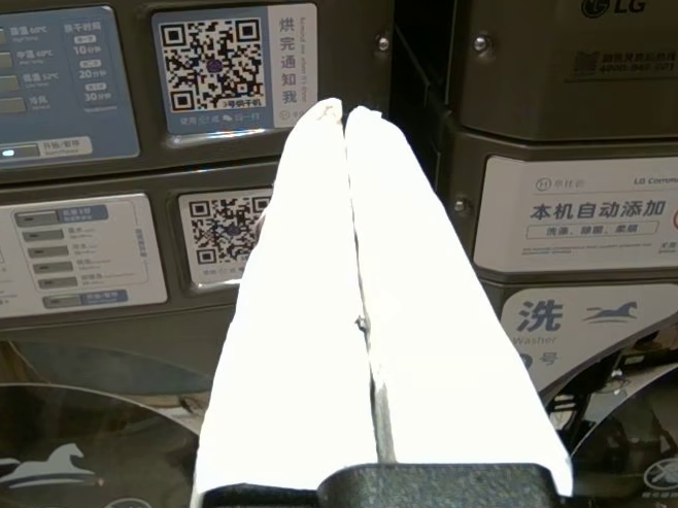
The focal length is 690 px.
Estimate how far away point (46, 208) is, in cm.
47.2
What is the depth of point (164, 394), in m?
0.61
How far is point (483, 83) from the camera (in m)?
0.47
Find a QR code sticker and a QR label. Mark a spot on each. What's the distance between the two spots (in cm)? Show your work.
QR code sticker: at (210, 45), depth ≈ 41.9 cm
QR label: at (219, 213), depth ≈ 49.4 cm
Gap in the image plane ≈ 10.7 cm
Depth gap = 49.4 - 41.9 = 7.5 cm
Total distance = sqrt(gap in the image plane^2 + depth gap^2) = sqrt(10.7^2 + 7.5^2) = 13.1 cm
